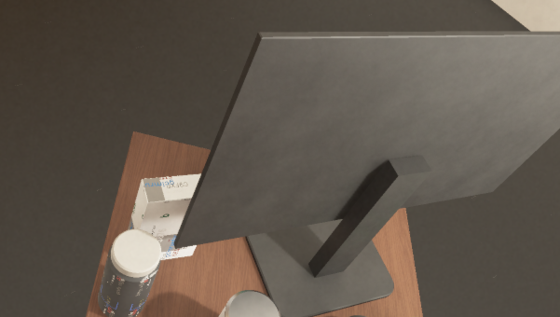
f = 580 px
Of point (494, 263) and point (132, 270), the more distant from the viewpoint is point (494, 263).
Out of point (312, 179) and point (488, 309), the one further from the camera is point (488, 309).
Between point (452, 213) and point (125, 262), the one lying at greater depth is point (452, 213).
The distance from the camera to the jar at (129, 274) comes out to 67.1 centimeters.
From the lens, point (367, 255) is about 96.5 centimeters away.
